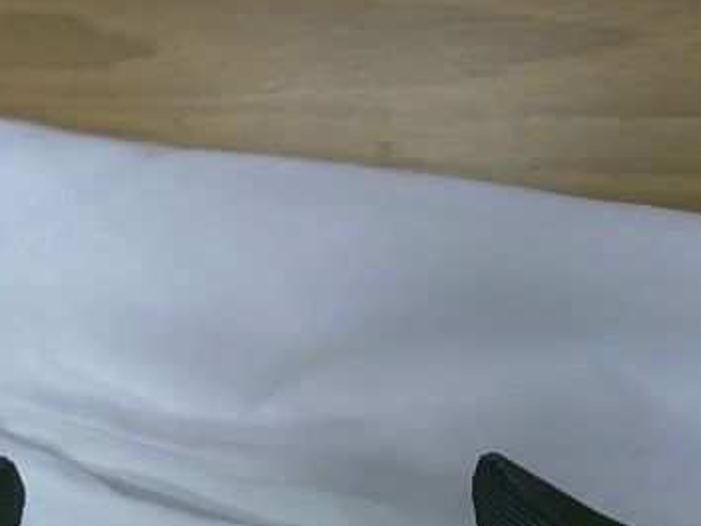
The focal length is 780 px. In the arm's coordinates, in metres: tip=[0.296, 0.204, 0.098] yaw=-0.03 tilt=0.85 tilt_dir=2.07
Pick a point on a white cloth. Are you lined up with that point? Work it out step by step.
White cloth: pixel (243, 365)
Spot straight below the gripper: (401, 394)
Error right in the image ~ -0.051 m
Error up in the image ~ 0.005 m
Image right, in the arm's axes = (cos(yaw), sin(yaw)) = (cos(-0.03), sin(-0.03)) = (1.000, -0.030)
Image up, in the arm's axes = (-sin(yaw), cos(yaw)) = (0.030, 1.000)
Move = error right * image right + error up * image up = -0.051 * (1.000, -0.030) + 0.005 * (0.030, 1.000) = (-0.051, 0.007) m
Goal = tip + move = (0.296, 0.204) + (-0.051, 0.007) = (0.245, 0.211) m
Distance to move = sqrt((-0.051)**2 + 0.007**2) = 0.051 m
Lined up (within 0.02 m)? 0.051 >= 0.02, so no
